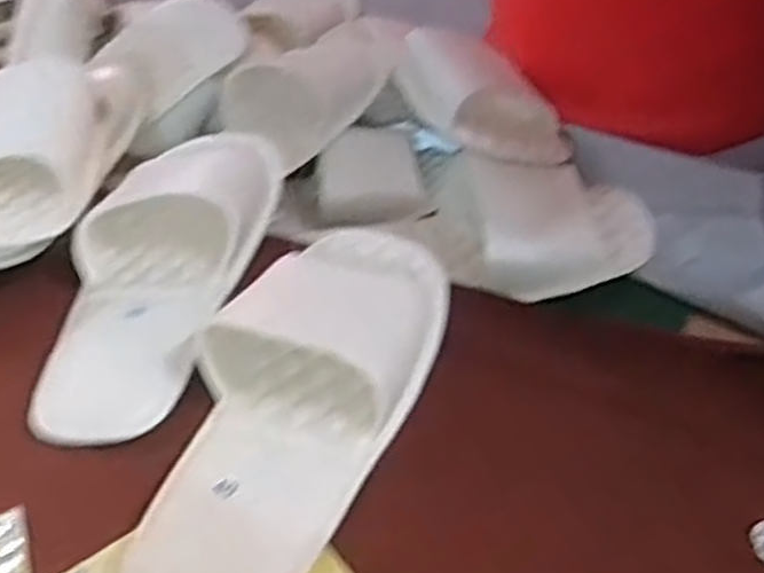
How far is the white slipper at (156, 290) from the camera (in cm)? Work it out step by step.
Edges: (225, 133), (62, 447)
True size parallel to the image plane ≈ 19.6 cm
Apparent size = √((225 − 62)² + (447 − 133)²) = 354 px
Focal length ≈ 890 px
Depth = focal length × true size ÷ apparent size = 890 × 19.6 ÷ 354 = 49.3 cm
